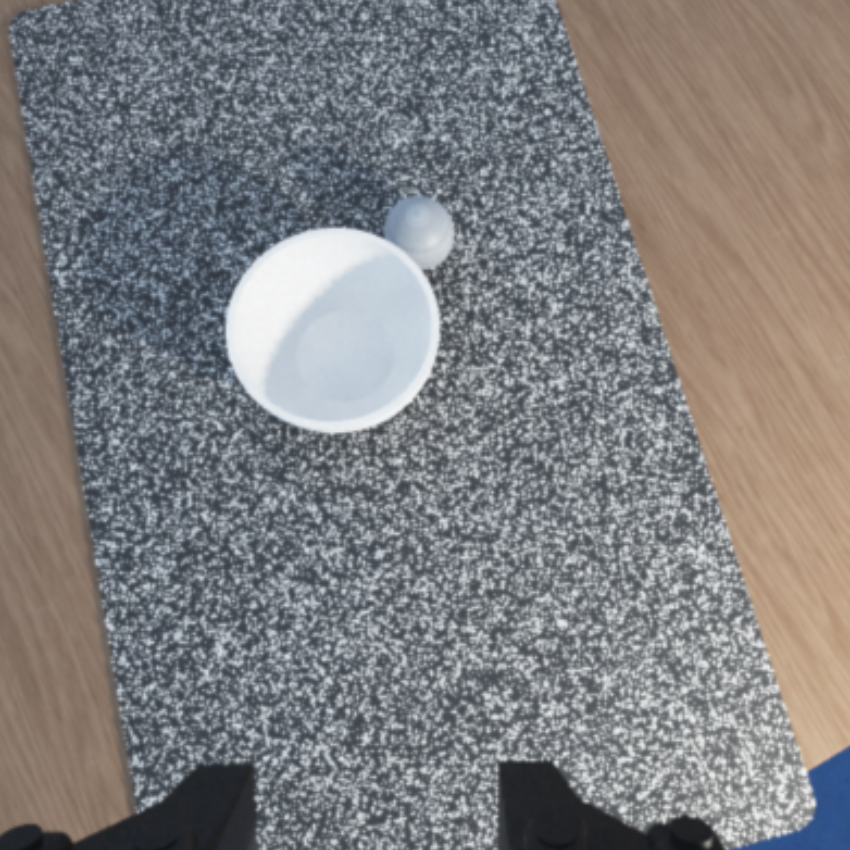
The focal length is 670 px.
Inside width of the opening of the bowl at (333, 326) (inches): 4 inches
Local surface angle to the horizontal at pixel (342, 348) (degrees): 0°
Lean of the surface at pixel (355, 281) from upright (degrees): 39°
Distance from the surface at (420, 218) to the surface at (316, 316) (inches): 3 inches
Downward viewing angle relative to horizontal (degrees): 76°
